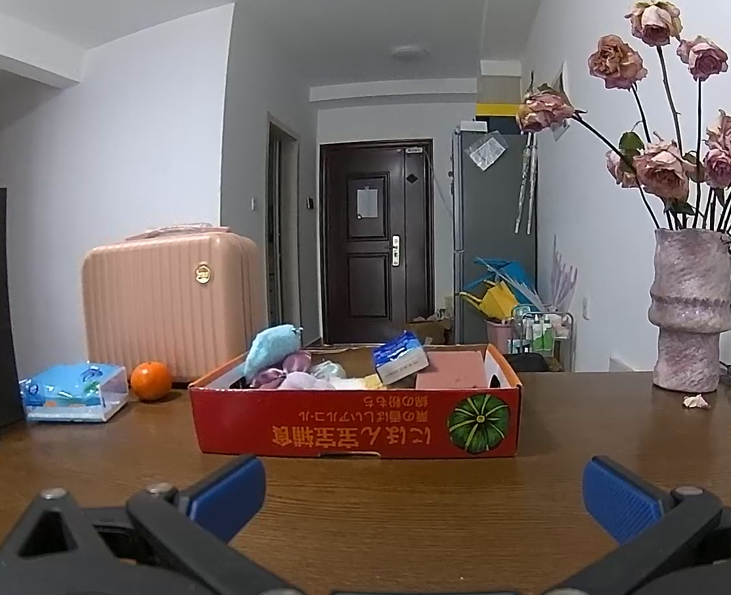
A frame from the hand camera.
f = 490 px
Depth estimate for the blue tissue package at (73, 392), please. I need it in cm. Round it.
56
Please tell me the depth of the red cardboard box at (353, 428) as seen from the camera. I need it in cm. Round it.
45
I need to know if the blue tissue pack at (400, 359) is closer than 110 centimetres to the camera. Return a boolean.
true
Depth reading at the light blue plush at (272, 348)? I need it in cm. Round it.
59
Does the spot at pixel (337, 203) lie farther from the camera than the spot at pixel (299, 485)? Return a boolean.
true
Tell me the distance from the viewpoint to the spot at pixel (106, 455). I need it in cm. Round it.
46
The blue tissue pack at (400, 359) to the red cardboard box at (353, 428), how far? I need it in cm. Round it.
9
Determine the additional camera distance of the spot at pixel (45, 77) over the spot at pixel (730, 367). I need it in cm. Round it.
220
